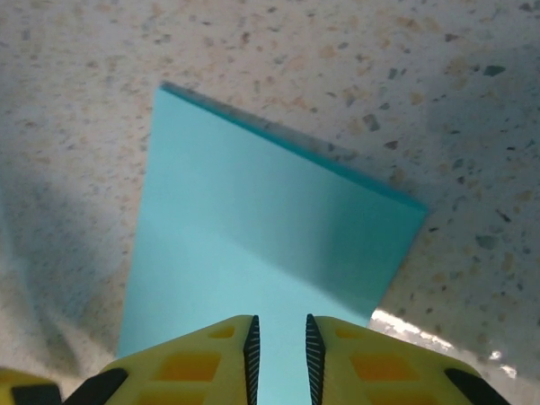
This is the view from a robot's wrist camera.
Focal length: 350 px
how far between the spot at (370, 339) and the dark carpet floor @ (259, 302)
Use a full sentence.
I can't spot any dark carpet floor.
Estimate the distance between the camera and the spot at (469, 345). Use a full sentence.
Along the camera's viewing axis, the spot at (469, 345) is 0.090 m out.
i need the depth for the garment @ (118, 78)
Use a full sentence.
I can't see the garment here.
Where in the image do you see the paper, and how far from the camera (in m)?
(259, 225), 0.115 m
